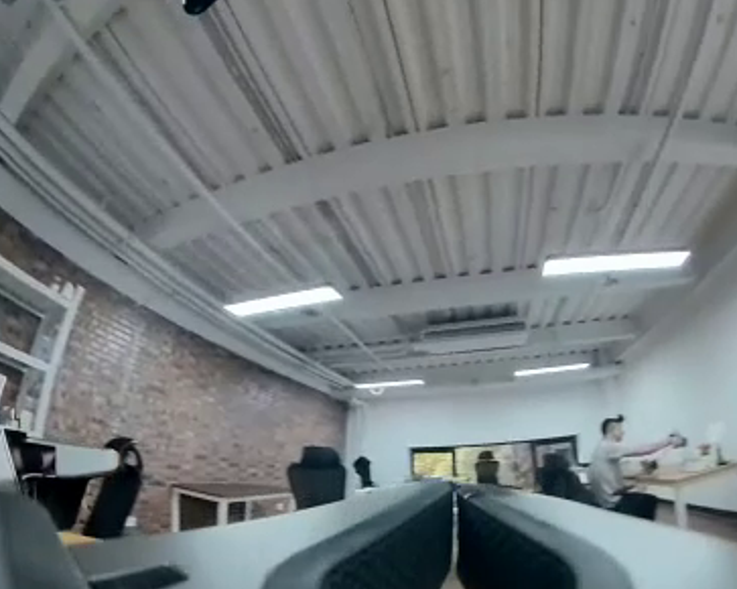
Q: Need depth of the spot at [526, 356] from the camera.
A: 14.4 ft, roughly.
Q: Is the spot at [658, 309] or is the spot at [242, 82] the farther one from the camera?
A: Looks like the spot at [658, 309].
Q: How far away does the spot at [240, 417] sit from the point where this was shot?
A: Depth: 12.4 ft.
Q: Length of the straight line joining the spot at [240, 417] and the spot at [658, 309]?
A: roughly 18.1 ft
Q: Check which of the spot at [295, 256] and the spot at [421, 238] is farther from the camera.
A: It's the spot at [295, 256].
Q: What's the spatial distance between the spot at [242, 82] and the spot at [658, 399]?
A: The distance is about 17.6 ft.
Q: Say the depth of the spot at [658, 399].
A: Looks like 9.0 ft.
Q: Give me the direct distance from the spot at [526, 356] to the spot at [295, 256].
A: Best guess: 12.2 ft.
